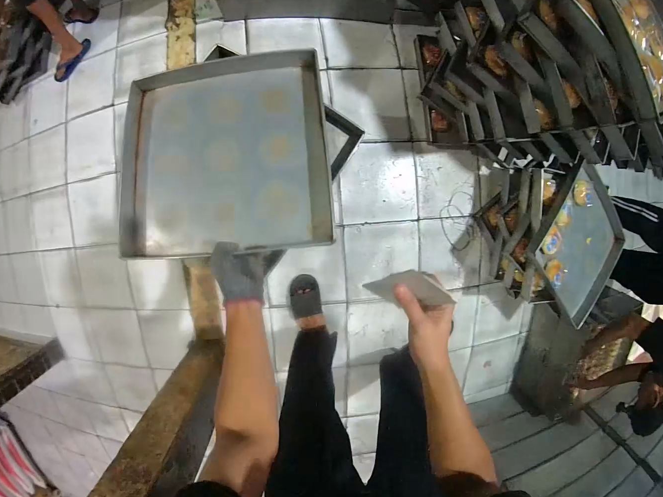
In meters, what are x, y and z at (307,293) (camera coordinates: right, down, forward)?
(-0.089, 0.167, 1.146)

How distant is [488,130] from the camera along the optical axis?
0.81 meters

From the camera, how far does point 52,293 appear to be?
103.1cm

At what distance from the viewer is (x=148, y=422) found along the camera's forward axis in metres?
0.61

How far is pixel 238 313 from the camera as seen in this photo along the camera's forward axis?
477 millimetres

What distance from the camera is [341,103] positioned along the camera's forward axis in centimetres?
105.9

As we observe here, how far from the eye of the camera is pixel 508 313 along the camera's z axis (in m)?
1.29

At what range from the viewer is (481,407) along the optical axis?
1.35 metres

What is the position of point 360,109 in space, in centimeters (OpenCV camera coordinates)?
(12.1, -51.8, 108.1)

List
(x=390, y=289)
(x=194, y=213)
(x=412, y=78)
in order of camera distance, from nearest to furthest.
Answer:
(x=390, y=289)
(x=194, y=213)
(x=412, y=78)

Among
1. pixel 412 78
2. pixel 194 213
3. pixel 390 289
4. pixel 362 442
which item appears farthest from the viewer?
pixel 362 442

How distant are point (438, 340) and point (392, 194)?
0.81 m

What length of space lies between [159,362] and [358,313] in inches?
34.94

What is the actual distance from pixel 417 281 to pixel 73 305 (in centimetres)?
149.6

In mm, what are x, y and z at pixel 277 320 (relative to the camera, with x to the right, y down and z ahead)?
(-204, 277, 1159)

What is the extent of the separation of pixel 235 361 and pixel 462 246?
1022 millimetres

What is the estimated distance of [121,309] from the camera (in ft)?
3.60

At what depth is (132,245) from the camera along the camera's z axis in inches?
23.14

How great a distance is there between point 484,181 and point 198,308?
124.9 centimetres

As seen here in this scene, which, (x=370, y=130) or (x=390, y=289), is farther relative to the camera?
(x=370, y=130)

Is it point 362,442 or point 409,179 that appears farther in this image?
point 362,442

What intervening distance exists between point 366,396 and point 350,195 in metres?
0.87

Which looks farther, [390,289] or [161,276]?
[161,276]
